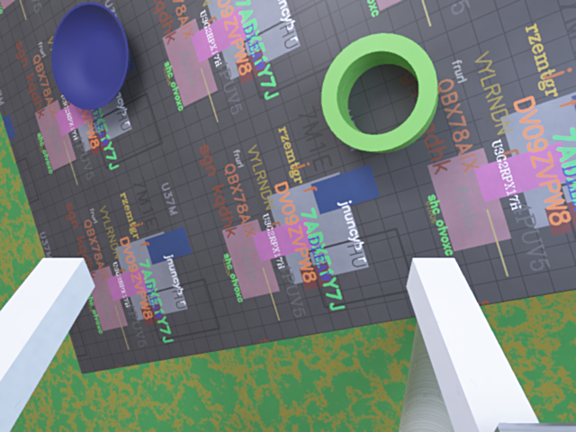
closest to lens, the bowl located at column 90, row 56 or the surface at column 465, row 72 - The surface at column 465, row 72.
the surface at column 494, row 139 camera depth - 37.4 cm.
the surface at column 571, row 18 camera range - 34.1 cm.
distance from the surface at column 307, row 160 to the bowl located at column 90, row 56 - 34.8 cm.
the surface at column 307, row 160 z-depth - 44.5 cm.
